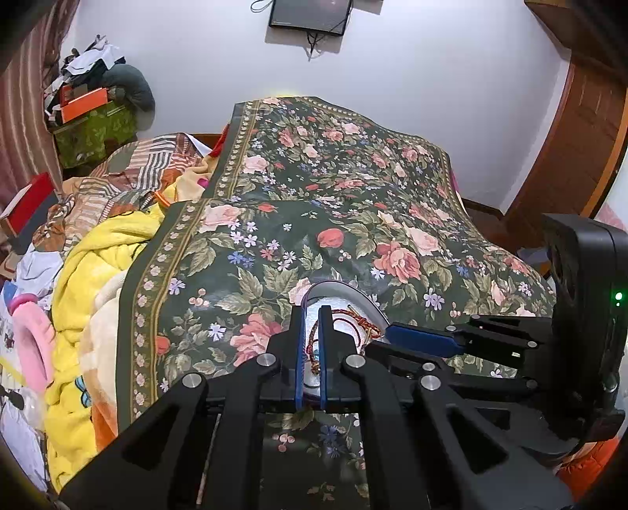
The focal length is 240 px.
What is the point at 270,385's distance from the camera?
0.229 feet

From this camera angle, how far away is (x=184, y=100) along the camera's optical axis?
107.9 cm

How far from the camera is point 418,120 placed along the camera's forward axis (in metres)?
1.29

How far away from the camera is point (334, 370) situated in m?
0.08

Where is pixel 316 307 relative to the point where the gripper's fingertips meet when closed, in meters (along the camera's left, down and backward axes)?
(-0.002, 0.009, -0.057)

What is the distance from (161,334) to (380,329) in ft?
0.59

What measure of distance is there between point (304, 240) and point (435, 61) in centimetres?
153.6

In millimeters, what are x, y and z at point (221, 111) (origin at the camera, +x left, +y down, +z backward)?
(557, -843, -1187)

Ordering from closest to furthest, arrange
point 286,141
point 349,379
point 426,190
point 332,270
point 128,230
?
point 349,379 < point 332,270 < point 128,230 < point 286,141 < point 426,190

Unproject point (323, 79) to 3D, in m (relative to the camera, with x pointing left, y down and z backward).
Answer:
(-0.046, -0.975, -1.104)

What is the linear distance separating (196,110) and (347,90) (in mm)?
903

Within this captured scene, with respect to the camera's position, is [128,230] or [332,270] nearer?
[332,270]

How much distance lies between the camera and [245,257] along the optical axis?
229 millimetres

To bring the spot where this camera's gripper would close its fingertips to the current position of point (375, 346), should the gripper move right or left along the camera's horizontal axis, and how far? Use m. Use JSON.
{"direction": "right", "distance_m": 0.037}

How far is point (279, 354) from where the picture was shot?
87mm

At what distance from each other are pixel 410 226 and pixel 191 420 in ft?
1.04

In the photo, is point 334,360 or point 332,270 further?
point 332,270

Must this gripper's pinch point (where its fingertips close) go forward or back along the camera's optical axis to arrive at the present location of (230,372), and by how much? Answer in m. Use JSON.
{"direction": "forward", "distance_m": 0.026}

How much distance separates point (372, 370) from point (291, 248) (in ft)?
0.61

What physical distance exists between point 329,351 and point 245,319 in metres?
0.12

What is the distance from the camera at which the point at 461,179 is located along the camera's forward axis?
5.358 ft

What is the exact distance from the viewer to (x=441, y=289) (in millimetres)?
232

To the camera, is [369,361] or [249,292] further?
[249,292]

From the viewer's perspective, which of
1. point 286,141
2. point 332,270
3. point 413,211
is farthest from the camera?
point 286,141

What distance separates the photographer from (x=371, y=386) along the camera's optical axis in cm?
6.5

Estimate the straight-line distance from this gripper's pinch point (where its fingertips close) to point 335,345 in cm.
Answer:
4.0

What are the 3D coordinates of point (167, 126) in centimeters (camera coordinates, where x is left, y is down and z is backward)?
(94.2, -80.8, -117.1)
